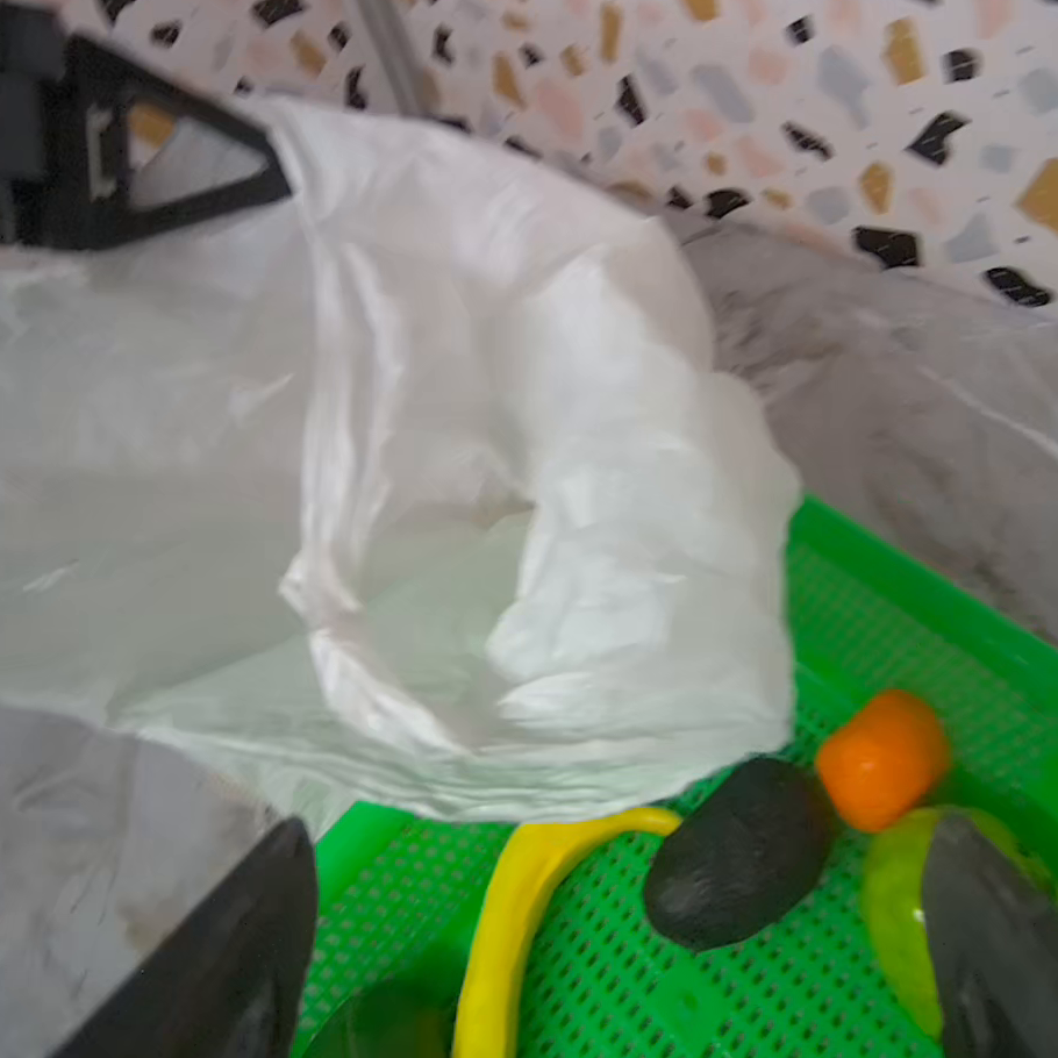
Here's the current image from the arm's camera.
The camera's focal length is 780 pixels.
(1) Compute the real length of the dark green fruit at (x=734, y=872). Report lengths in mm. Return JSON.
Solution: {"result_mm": 89}
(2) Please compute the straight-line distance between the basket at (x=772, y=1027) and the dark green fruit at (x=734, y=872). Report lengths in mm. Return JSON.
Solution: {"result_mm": 69}
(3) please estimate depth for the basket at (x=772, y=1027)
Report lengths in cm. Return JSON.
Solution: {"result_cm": 33.7}
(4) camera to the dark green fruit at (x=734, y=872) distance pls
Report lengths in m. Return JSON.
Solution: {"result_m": 0.330}
